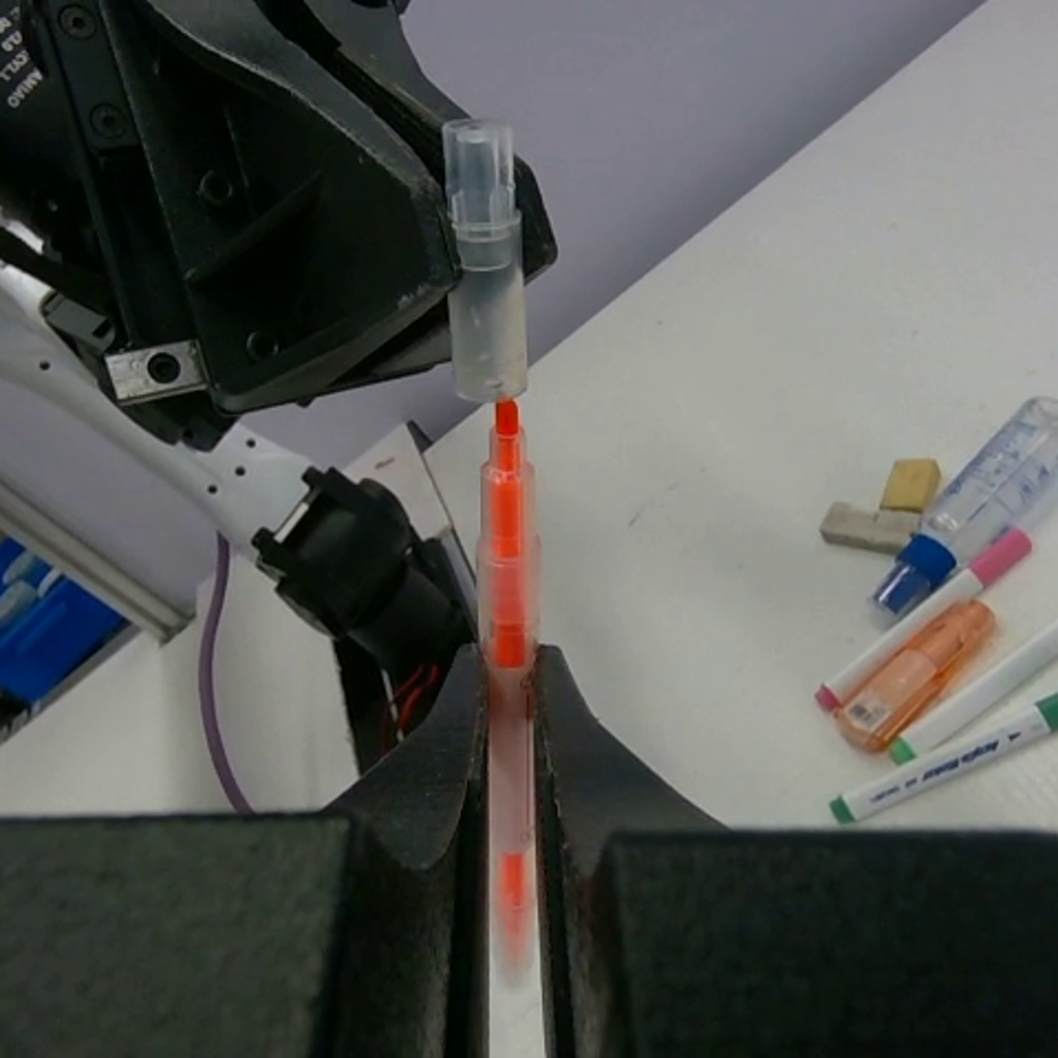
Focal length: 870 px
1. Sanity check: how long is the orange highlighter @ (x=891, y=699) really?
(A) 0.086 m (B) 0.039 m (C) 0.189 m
(A)
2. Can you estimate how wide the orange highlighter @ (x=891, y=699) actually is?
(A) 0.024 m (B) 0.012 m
(A)
